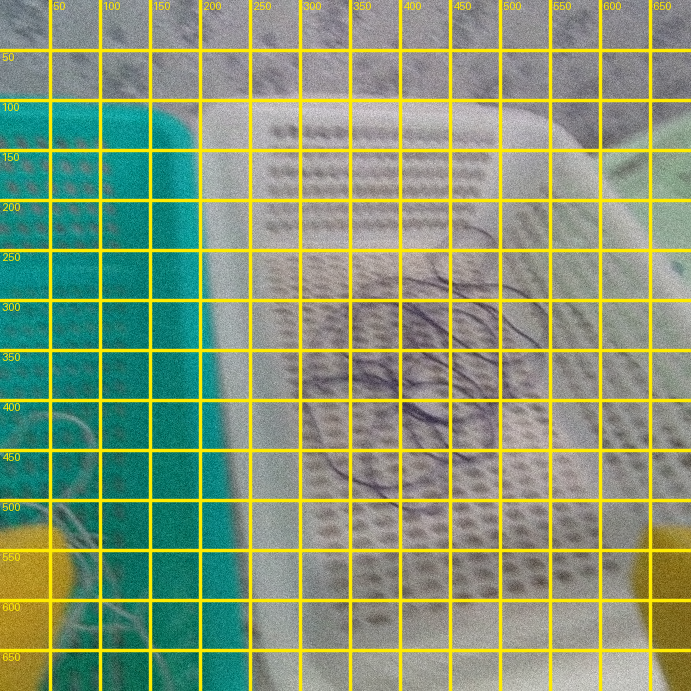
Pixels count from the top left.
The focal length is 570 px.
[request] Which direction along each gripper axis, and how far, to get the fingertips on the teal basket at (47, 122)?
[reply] 17.0 centimetres to the left, 4.9 centimetres up and 26.8 centimetres forward.
